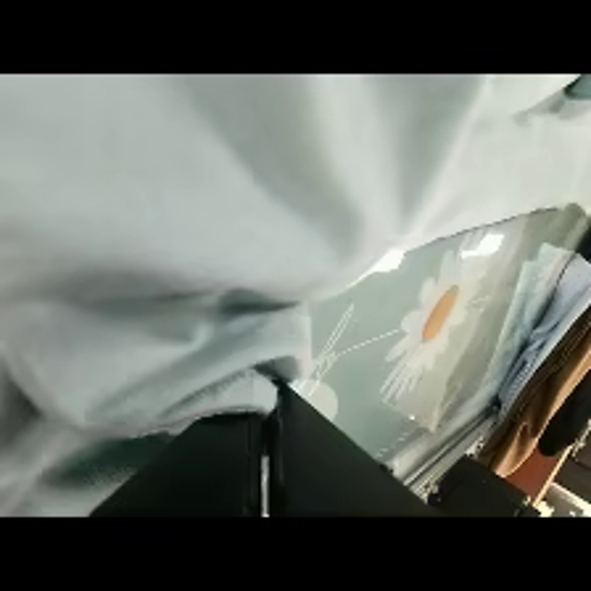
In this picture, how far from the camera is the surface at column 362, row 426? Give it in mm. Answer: Roughly 371 mm from the viewpoint.
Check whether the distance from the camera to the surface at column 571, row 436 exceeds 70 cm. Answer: yes
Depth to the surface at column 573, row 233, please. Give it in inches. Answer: Close to 23.9 in.
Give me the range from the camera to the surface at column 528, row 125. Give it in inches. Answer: Somewhere near 12.9 in.
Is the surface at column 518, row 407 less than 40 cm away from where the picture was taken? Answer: no
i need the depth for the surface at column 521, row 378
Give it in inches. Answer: Around 28.1 in.
